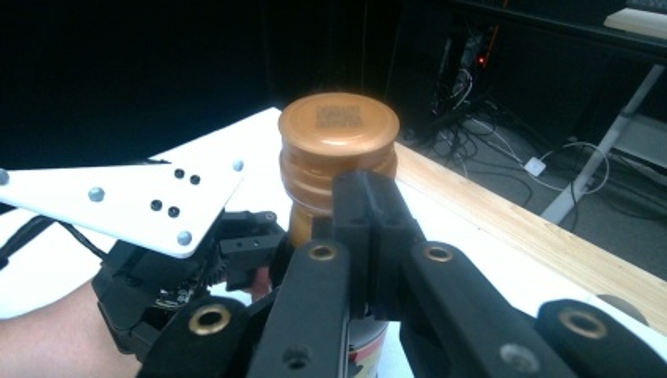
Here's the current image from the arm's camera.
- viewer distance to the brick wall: no brick wall in view
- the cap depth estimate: 3.7 inches
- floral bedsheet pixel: can't see any floral bedsheet
